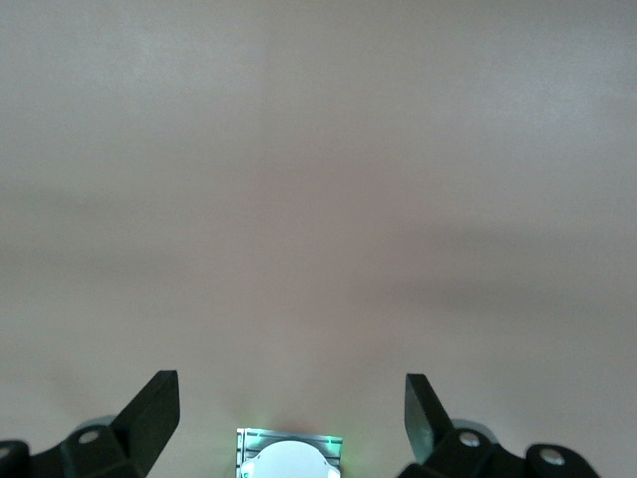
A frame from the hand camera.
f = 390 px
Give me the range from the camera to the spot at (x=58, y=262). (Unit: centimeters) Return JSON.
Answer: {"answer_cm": 61.3}
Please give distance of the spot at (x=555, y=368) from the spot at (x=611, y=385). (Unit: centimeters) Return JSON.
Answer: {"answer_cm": 10.5}
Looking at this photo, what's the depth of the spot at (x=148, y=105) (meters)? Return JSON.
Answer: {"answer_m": 0.541}
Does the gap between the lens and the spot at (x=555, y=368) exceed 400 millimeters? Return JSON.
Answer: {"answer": true}
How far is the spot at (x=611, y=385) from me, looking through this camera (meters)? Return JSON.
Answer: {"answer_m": 0.659}
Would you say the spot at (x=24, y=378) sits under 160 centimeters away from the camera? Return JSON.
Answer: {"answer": true}
